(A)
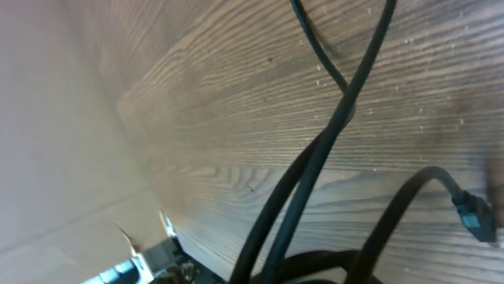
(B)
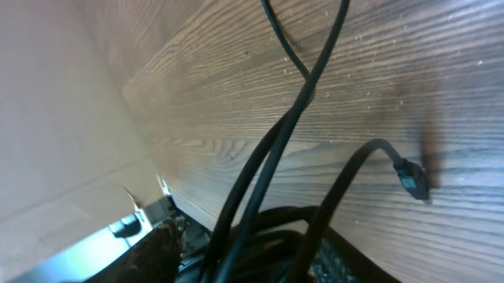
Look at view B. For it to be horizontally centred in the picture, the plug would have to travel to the left.
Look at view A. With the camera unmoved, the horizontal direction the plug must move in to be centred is left.
